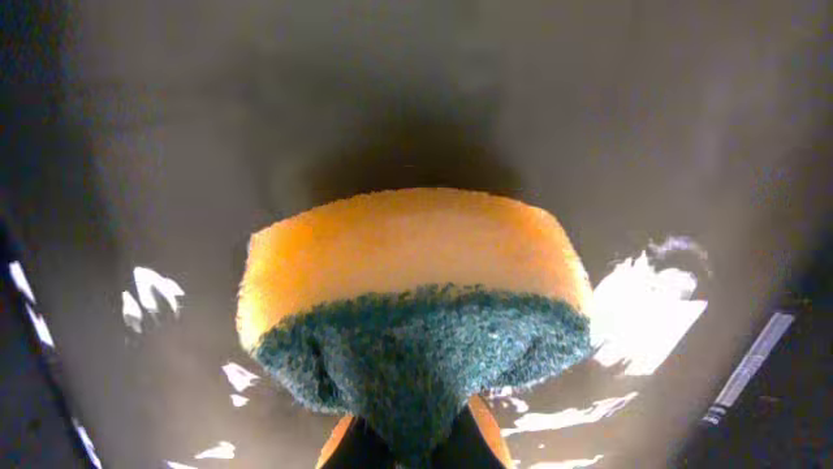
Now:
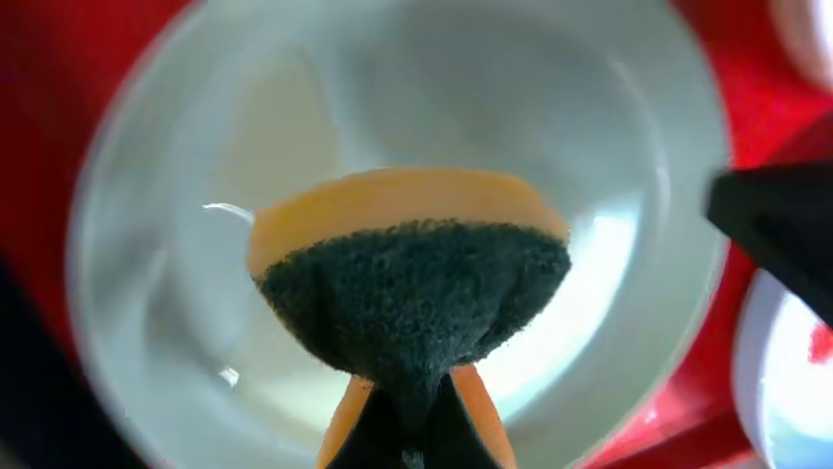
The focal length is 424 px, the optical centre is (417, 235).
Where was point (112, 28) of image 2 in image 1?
out of view
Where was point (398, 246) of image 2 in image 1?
moved
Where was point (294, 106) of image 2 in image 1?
out of view
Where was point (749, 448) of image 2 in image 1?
out of view
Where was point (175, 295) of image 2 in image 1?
out of view
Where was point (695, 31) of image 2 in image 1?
out of view
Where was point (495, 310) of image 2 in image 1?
on the gripper
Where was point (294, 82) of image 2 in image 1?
out of view
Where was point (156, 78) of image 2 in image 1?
out of view
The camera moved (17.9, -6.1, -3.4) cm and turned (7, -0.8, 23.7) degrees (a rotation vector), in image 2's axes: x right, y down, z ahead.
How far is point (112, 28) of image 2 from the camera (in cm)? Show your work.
Match in image 1: out of view, so can't triangulate
Estimated depth ~ 10.0 cm
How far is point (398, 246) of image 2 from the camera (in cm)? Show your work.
Match in image 1: it moved, so can't triangulate
Estimated depth ~ 7.6 cm
